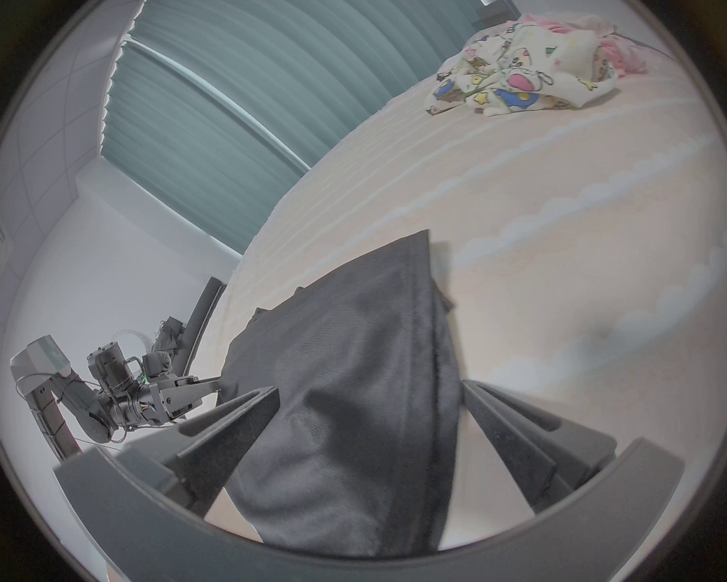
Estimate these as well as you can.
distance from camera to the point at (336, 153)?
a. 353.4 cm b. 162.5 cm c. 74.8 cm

c. 74.8 cm

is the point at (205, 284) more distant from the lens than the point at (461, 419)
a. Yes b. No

a. Yes

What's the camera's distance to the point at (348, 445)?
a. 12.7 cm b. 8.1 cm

b. 8.1 cm

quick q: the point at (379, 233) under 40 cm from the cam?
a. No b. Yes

b. Yes

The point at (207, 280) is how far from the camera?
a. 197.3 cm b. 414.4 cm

a. 197.3 cm

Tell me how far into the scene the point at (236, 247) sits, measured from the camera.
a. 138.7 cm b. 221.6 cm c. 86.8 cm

b. 221.6 cm

